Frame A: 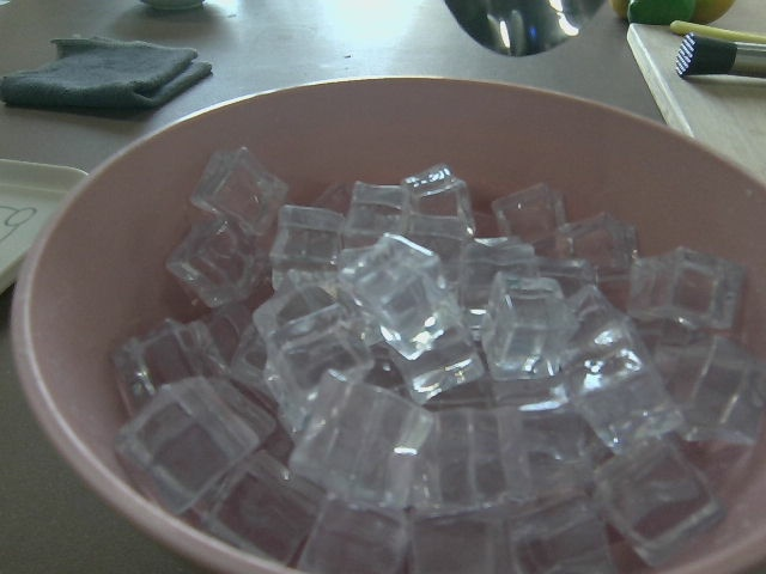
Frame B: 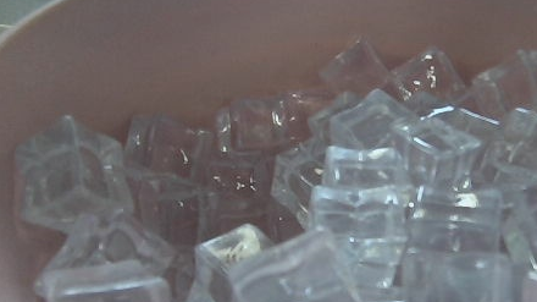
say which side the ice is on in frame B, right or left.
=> Left.
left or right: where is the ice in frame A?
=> Right.
